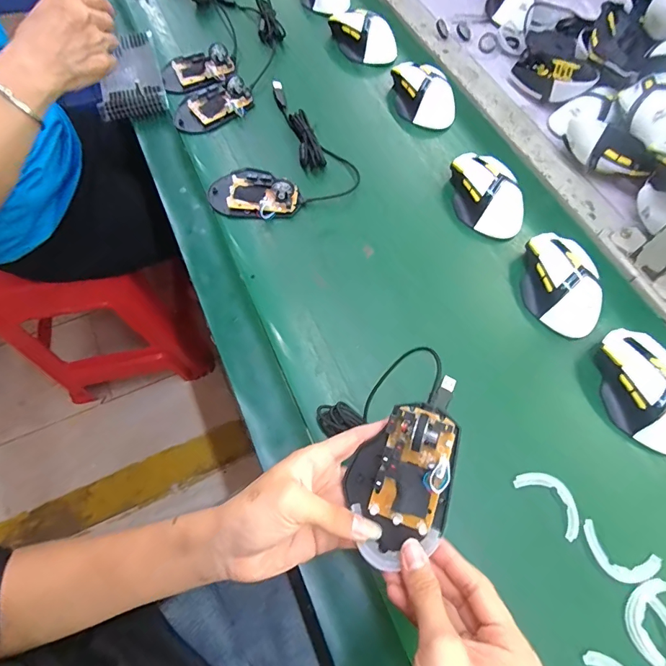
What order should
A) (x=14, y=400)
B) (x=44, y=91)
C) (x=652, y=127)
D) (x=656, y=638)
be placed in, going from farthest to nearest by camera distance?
(x=14, y=400) → (x=652, y=127) → (x=44, y=91) → (x=656, y=638)

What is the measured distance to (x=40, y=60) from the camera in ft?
1.295

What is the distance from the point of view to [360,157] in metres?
0.506

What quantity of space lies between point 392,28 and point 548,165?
0.309 metres

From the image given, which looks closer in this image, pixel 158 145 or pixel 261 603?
pixel 261 603

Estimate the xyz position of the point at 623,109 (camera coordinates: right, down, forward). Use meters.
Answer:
(0.363, -0.279, 0.501)

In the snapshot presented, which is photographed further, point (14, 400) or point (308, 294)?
point (14, 400)

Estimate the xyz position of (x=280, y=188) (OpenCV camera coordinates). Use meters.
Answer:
(-0.060, -0.167, 0.464)

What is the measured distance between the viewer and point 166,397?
109.7 centimetres

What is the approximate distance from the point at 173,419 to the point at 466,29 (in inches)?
41.51

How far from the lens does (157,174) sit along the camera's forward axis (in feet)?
1.633

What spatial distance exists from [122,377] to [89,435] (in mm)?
178

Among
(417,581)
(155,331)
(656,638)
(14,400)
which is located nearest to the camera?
(417,581)

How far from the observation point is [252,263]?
45.1 centimetres

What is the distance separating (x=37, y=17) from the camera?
0.393 metres

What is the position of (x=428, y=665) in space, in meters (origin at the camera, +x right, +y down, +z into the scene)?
(0.052, 0.181, 0.219)

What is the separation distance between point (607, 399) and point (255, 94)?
0.566 meters

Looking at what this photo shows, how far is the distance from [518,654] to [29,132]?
0.607 metres

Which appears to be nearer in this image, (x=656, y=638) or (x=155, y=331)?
(x=656, y=638)

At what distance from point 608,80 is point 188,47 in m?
0.599

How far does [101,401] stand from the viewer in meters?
1.087

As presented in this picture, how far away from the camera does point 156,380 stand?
1.109 metres

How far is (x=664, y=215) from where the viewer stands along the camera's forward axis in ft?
1.458
